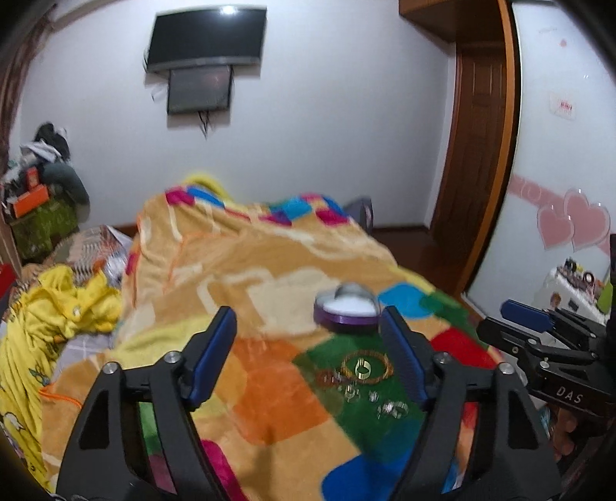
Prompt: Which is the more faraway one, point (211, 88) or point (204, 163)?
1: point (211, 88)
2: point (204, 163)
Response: 2

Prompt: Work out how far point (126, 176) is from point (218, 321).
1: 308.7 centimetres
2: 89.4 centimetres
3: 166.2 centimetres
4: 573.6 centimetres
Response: 3

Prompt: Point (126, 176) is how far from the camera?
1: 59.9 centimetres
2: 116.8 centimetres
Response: 2

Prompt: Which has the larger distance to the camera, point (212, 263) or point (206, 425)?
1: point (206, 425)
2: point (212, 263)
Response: 2

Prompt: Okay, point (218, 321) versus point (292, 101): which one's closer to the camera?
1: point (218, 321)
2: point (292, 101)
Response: 1

